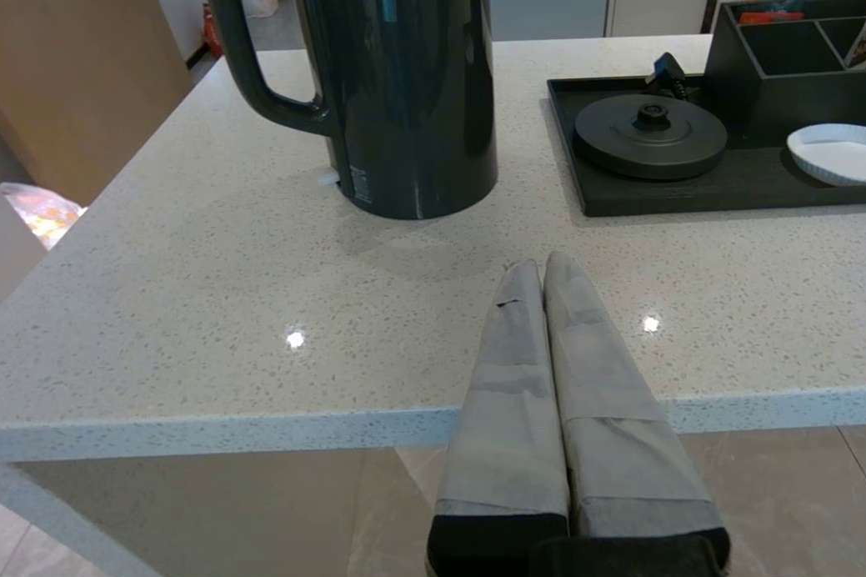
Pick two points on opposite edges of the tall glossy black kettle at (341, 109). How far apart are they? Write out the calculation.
Physical span ≈ 16.8 cm
Edges: (254, 109), (493, 109)
Span in the image = 493 - 254 = 239 px
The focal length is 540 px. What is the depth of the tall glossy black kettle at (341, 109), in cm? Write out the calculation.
Distance = focal length * physical span / span in the image = 540 * 16.8 / 239 = 38.0 cm
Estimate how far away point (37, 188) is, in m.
1.445
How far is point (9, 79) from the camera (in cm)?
137.4
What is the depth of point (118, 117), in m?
1.809
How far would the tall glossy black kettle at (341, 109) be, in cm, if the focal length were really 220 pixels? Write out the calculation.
Distance = focal length * physical span / span in the image = 220 * 16.8 / 239 = 15.5 cm
